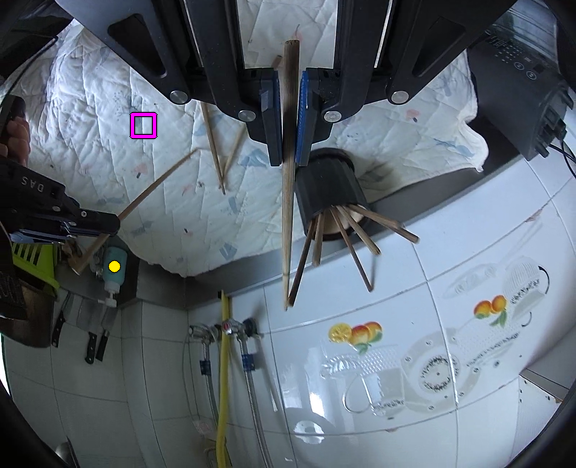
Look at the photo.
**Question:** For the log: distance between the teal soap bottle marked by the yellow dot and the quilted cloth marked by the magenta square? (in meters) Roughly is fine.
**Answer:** 0.42

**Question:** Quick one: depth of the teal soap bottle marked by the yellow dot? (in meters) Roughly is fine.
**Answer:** 0.45

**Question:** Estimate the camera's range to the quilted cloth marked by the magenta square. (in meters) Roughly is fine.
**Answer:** 0.24

